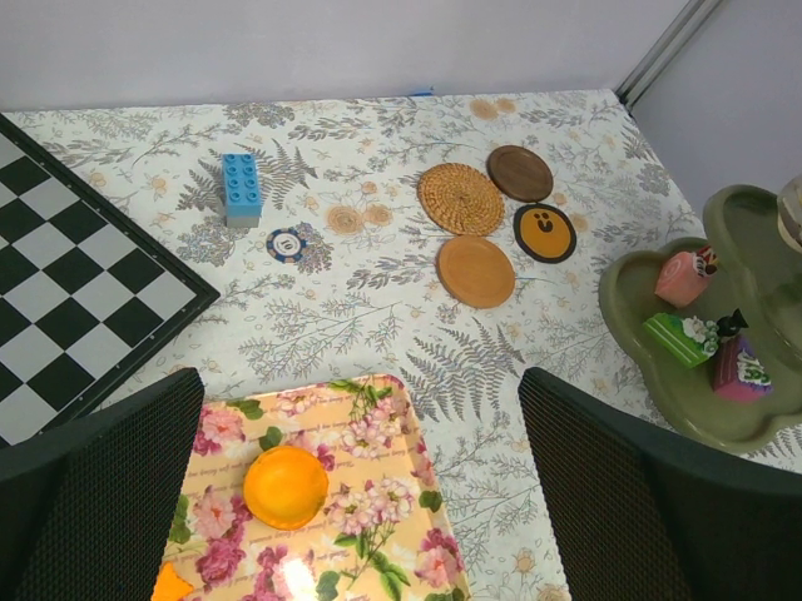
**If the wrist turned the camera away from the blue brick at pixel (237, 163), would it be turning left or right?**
right

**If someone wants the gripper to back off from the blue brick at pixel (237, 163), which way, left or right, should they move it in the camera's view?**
right

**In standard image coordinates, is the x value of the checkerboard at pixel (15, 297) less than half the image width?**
yes

